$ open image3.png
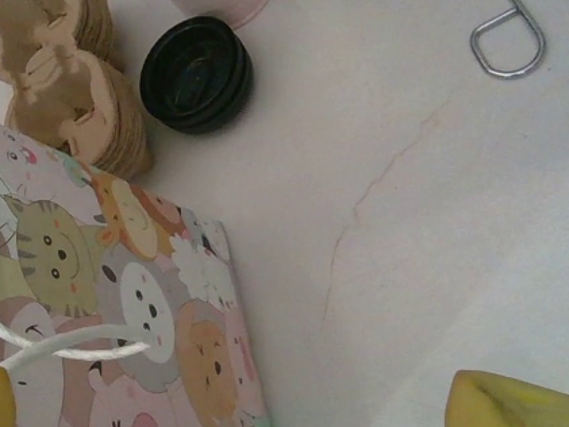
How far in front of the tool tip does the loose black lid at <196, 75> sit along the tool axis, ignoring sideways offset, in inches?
14.3 inches
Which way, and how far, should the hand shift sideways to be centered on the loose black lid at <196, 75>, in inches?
left 1.0 inches
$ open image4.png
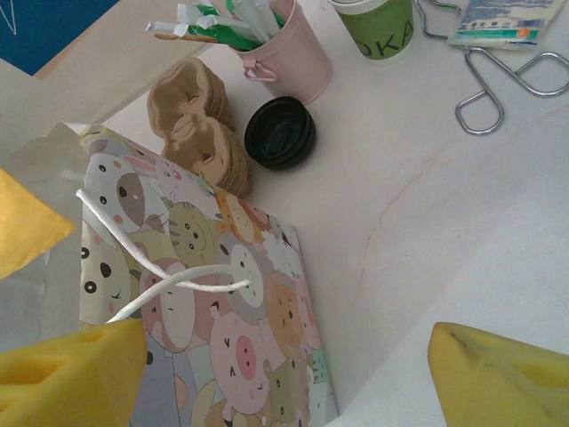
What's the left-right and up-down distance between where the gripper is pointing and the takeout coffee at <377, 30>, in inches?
right 3.8 inches and up 3.2 inches
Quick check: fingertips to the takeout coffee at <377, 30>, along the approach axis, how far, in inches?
14.0 inches
